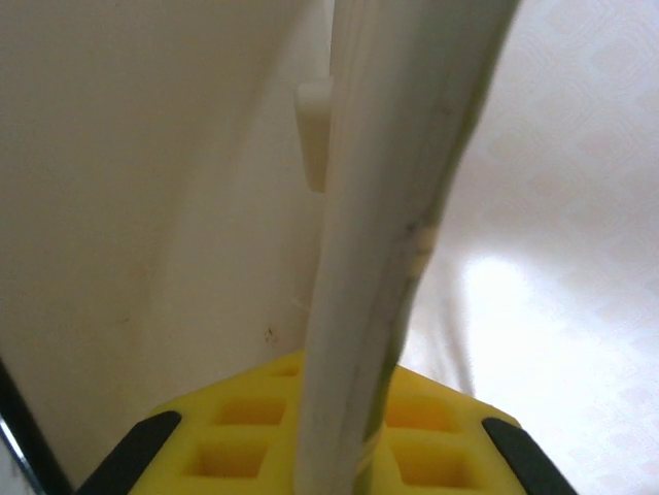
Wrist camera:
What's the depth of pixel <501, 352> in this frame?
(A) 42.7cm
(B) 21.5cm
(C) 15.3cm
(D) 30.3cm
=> (A)
